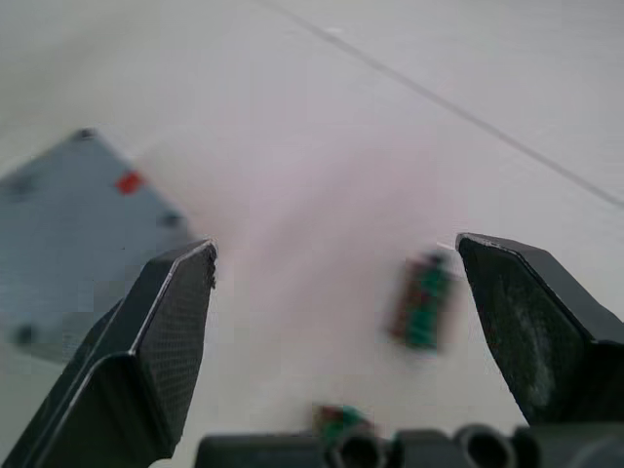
The point at <41, 209> appears at a camera distance of 14.8 centimetres.
For the point at <231, 442> versus the point at <522, 360>, the deeper object is the point at <522, 360>.
In this image, the depth of the point at <512, 265> is roughly 7.6 centimetres.
